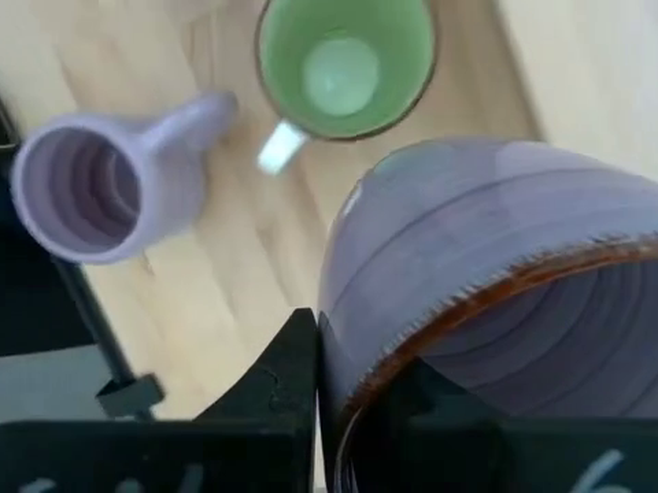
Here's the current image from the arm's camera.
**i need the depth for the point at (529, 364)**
12.9cm

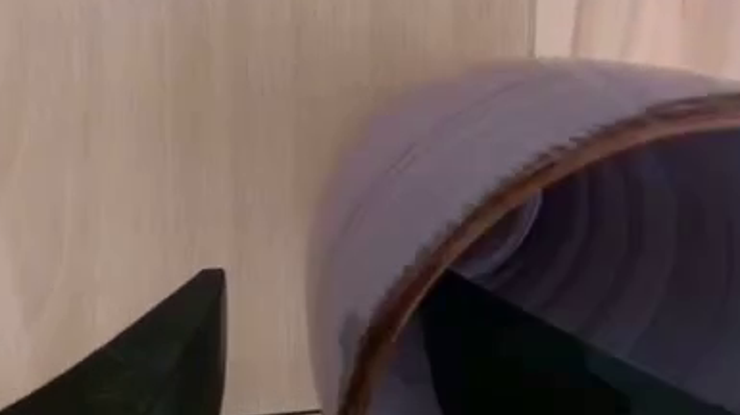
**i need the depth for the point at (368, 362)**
7.9cm

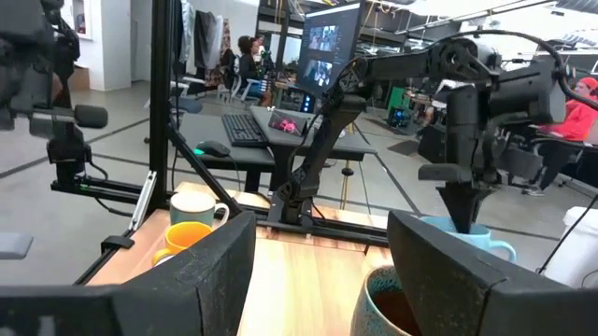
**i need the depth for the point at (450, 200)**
42.7cm

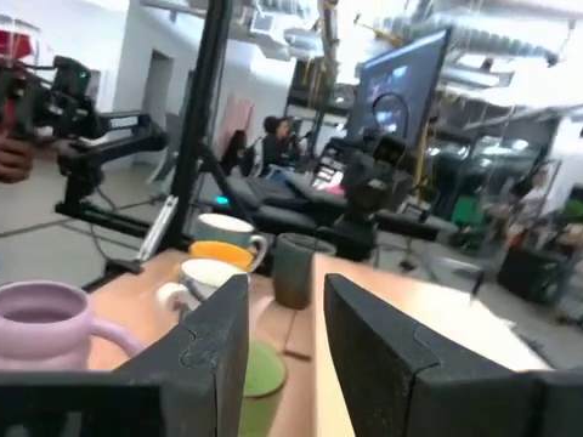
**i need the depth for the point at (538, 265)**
467.9cm

